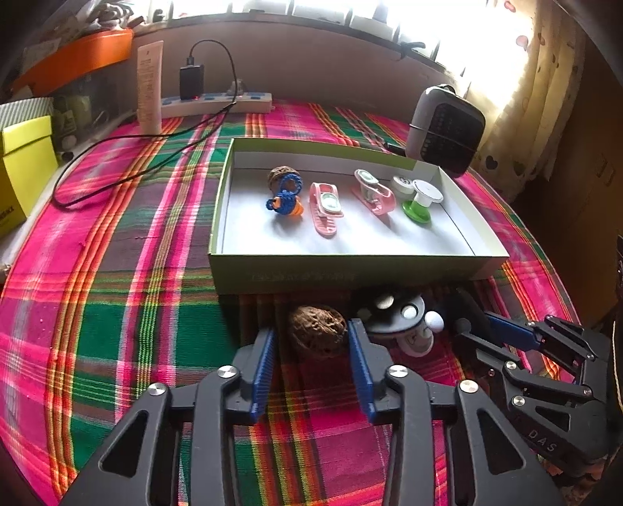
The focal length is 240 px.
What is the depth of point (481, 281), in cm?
18.8
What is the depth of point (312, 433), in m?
0.10
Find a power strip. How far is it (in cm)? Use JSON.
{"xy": [210, 102], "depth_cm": 31.5}
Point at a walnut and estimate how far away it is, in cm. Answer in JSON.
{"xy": [316, 331], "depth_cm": 10.4}
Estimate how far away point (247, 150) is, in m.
0.20
